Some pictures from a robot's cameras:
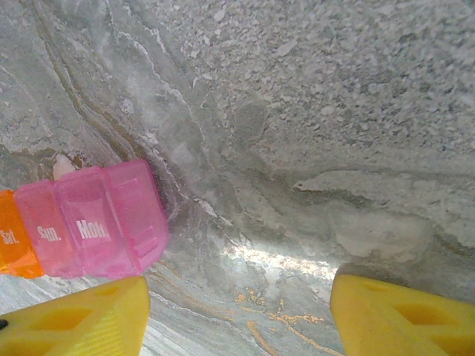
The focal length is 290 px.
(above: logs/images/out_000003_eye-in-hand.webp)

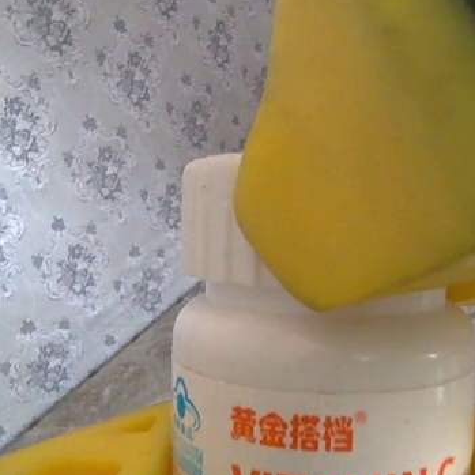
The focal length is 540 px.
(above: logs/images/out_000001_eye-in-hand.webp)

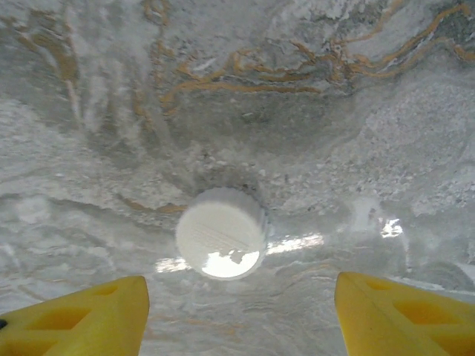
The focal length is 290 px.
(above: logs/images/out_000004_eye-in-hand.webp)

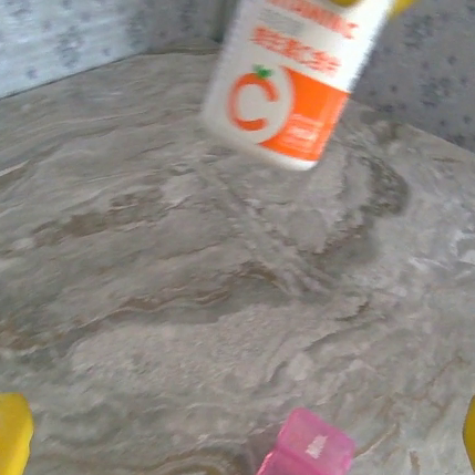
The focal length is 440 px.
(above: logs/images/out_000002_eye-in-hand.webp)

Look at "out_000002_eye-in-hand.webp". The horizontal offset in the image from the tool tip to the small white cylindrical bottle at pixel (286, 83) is 1.1 cm to the right.
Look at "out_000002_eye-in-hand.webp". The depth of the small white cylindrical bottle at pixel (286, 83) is 12.7 cm.
